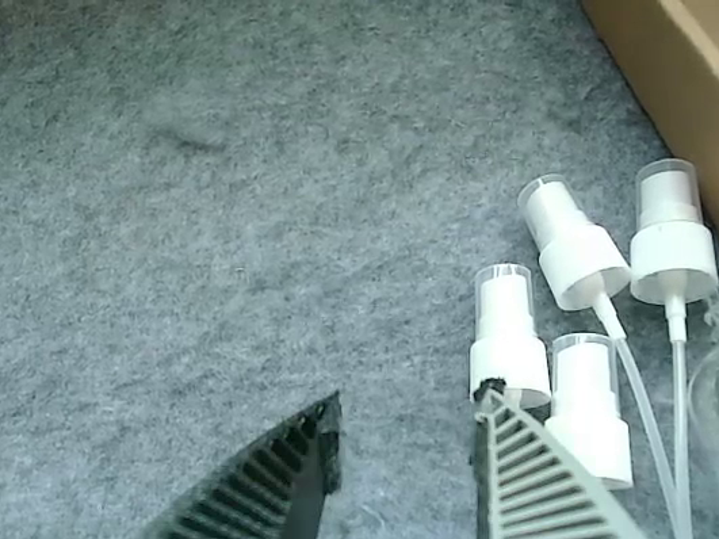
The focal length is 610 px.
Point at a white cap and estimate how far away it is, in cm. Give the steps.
Pixel: (584, 423)
Opposite edges: (549, 419), (618, 407)
Apparent size = √((618 − 549)² + (419 − 407)²) = 70 px
Actual size ≈ 1.9 cm
Depth = focal length × actual size / apparent size = 610 × 1.9 / 70 = 16.6 cm
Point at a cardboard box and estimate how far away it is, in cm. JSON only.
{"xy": [704, 64], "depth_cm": 17.3}
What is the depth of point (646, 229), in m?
0.19
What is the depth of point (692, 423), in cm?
17.8
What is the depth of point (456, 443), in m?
0.19
